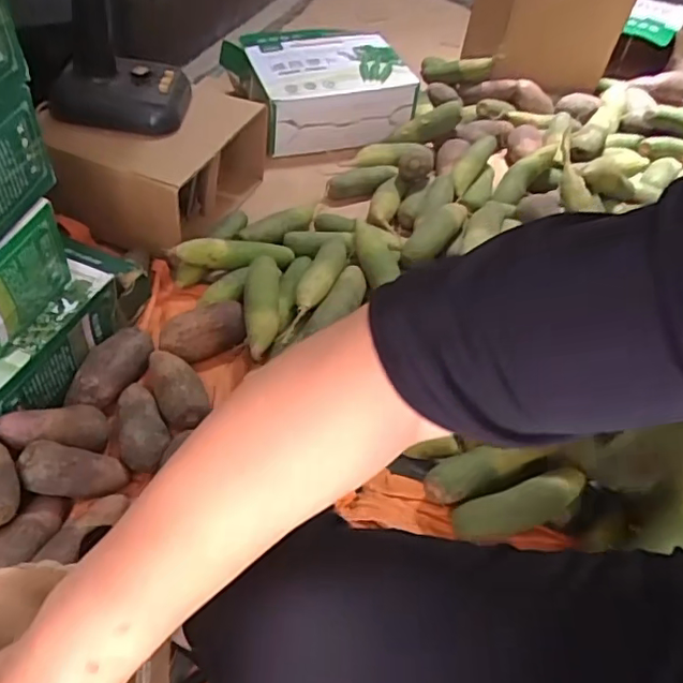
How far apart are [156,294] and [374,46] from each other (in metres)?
0.922

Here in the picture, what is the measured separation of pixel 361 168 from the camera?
1.374 metres

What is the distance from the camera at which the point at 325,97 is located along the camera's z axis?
1392mm

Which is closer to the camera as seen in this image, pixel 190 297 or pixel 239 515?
pixel 239 515

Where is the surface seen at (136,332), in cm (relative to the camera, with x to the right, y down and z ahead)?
(-31.9, -1.3, 89.7)

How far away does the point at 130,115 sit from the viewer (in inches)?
43.76

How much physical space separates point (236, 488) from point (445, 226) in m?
1.001

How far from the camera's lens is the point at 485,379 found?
0.801ft

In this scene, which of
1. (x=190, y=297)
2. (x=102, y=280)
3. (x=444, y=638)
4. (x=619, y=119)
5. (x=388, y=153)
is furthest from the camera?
(x=619, y=119)

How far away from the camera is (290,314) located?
1028mm

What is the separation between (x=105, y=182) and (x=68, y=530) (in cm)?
63.6

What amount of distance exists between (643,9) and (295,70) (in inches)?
43.40

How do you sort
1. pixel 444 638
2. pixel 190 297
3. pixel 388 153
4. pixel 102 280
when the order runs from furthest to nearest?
pixel 388 153
pixel 190 297
pixel 102 280
pixel 444 638

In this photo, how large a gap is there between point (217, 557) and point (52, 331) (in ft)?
2.132

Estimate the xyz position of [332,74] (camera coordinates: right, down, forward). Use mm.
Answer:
(-27, -624, 1439)

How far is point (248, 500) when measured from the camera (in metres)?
0.242

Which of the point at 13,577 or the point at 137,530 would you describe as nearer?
the point at 137,530

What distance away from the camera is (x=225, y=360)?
3.154 feet

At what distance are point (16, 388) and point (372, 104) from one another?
105.8 cm

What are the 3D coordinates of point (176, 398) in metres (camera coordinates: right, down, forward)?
(-0.236, 0.081, 0.824)

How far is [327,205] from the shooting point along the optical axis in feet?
4.349

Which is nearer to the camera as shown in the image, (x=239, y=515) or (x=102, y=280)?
(x=239, y=515)

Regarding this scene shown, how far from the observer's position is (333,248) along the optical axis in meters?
1.079
